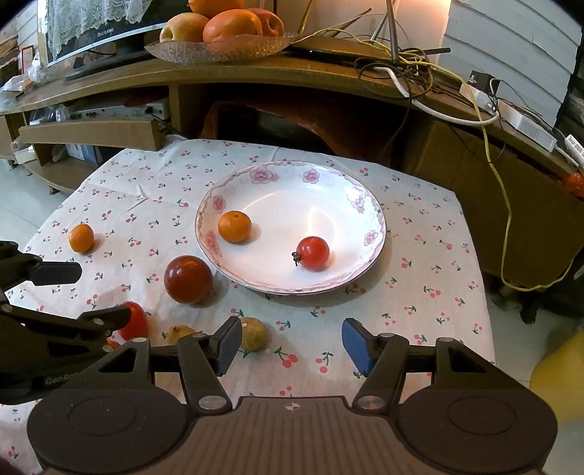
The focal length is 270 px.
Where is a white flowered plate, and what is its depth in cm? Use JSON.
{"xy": [288, 197], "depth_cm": 30.0}
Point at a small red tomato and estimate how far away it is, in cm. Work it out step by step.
Position in the image: (312, 252)
Edges: (298, 244), (328, 262)
Apparent span = √((328 - 298)² + (262 - 244)²) = 35 px
Actual span ≈ 3.0 cm
Distance from the camera = focal length × actual span / apparent span = 270 × 3.0 / 35 = 23.1 cm
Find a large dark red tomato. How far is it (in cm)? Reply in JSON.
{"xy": [188, 279], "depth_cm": 20.0}
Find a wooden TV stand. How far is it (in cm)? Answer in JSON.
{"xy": [255, 73], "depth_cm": 29.7}
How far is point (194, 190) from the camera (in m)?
0.315
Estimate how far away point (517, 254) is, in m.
0.377
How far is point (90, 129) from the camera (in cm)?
37.8
